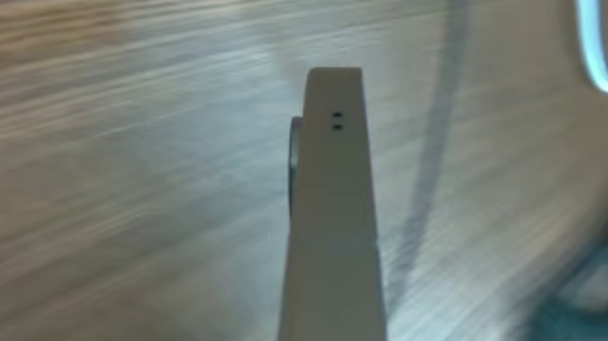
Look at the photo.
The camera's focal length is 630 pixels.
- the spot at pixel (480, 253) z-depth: 38 cm
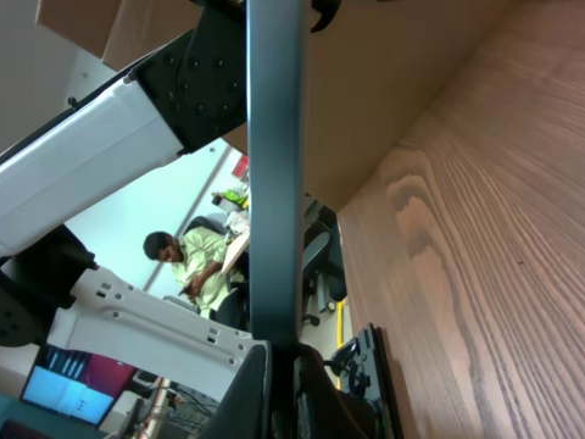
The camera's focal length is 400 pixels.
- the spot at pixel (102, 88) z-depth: 24 cm
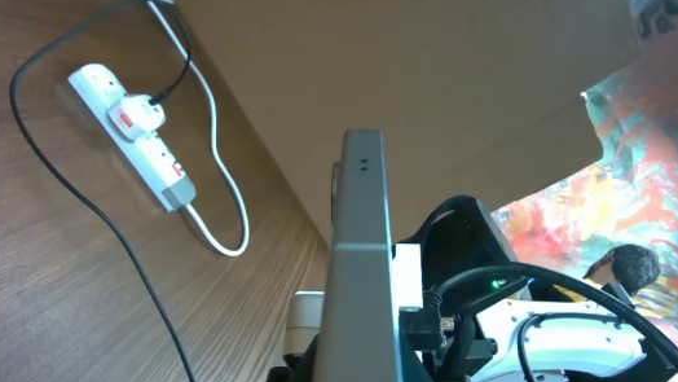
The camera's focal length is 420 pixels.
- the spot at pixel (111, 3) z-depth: 69 cm
